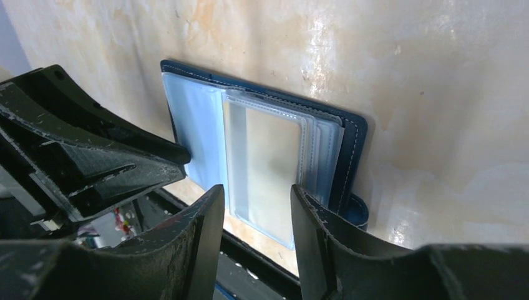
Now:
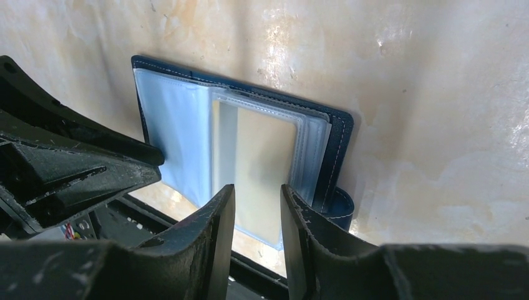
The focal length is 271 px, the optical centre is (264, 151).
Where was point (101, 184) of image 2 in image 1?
[132, 180]
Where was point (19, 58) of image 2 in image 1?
[77, 64]
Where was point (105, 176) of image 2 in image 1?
[135, 173]
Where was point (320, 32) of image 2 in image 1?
[331, 32]
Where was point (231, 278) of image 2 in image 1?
[254, 276]
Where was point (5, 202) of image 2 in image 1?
[53, 193]
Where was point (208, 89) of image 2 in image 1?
[224, 91]
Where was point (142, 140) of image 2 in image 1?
[172, 139]
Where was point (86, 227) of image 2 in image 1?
[131, 216]
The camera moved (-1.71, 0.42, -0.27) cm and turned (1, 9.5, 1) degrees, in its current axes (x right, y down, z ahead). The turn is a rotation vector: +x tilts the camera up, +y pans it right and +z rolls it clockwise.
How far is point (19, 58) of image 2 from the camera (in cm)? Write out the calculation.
Same point in image 1: (77, 64)
Lens distortion: small
Corrected for the turn = (77, 64) rotated by (-1, -9.5, -1) degrees = (1, 61)
Shift in x = 1 - 19 = -18 px
Pixels from centre = 1 - 264 = -263 px
Depth = (focal length × move right - pixels from centre × move ahead) / shift = (271 × (-1.71) - (-263) × (-0.27)) / (-18) = (-463.41 - 71.01) / (-18) = -534.42 / (-18) = 29.7 cm
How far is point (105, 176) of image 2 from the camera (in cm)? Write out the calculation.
Same point in image 1: (135, 173)
Lens distortion: small
Corrected for the turn = (135, 173) rotated by (-1, -9.5, -1) degrees = (75, 183)
Shift in x = 75 - 105 = -30 px
Pixels from centre = 75 - 264 = -189 px
Depth = (focal length × move right - pixels from centre × move ahead) / shift = (271 × (-1.71) - (-189) × (-0.27)) / (-30) = (-463.41 - 51.03) / (-30) = -514.44 / (-30) = 17.1 cm
